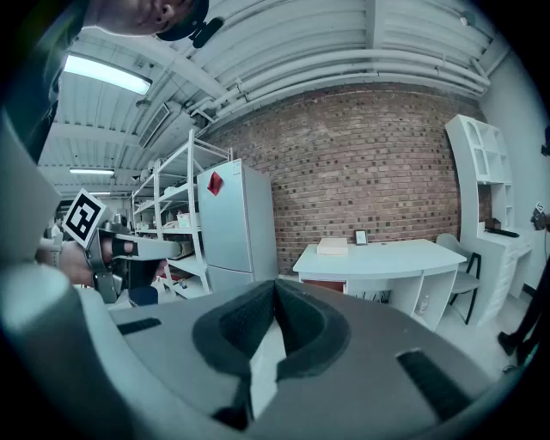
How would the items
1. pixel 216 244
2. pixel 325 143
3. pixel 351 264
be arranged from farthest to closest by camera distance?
pixel 325 143
pixel 216 244
pixel 351 264

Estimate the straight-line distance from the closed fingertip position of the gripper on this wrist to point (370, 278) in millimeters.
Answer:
799

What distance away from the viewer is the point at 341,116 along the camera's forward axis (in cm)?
106.8

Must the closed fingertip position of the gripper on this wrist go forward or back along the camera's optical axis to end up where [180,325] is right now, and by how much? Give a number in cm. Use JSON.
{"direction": "back", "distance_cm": 6.3}

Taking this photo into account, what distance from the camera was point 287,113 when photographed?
4.210 feet

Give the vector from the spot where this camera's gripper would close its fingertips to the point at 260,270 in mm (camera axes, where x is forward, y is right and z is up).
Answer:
(950, -107, -391)

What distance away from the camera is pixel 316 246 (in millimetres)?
1215

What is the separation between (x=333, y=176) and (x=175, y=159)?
1.754 m

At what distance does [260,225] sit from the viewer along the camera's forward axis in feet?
3.644

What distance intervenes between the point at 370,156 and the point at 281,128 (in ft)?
3.297

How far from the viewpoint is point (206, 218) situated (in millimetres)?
1034

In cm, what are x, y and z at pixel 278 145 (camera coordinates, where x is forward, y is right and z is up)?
(136.5, 4.3, 82.0)

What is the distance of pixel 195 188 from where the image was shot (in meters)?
1.089

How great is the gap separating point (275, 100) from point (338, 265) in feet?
6.299

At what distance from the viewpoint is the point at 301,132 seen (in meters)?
1.252

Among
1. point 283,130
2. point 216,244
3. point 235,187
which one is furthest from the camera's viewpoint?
point 283,130

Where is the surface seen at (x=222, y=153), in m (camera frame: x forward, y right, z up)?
(1.440, -0.638, 0.792)

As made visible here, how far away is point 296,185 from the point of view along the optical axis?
133.3 cm

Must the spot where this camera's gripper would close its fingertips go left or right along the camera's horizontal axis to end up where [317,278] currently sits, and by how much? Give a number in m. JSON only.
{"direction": "right", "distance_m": 0.289}

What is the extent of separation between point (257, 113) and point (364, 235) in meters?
1.910

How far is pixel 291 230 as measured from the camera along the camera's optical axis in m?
1.395

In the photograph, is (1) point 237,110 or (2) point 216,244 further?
(1) point 237,110

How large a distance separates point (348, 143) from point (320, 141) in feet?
0.939

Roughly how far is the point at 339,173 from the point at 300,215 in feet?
1.902

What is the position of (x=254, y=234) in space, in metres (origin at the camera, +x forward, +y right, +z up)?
(1.010, -0.153, -0.128)

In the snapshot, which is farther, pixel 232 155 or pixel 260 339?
pixel 232 155
